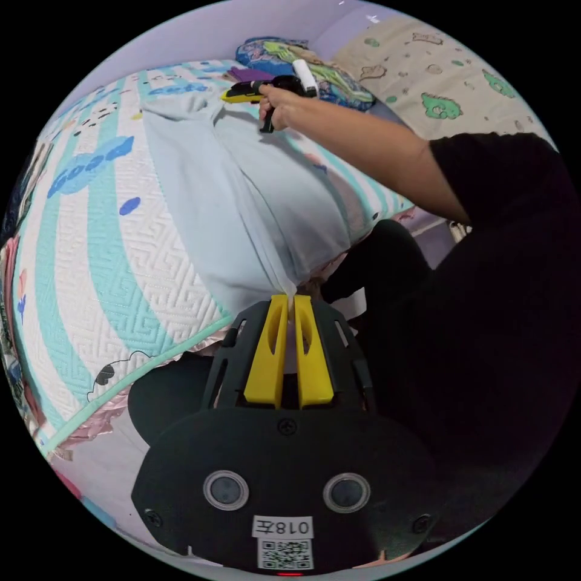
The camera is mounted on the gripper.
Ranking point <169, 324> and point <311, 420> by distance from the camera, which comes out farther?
Point <169, 324>.
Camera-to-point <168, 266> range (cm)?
Around 17.9cm.
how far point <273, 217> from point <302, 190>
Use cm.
Around 9.7cm.
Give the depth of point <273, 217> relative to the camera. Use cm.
Around 26.6cm.
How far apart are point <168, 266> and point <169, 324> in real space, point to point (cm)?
Around 7.5cm.
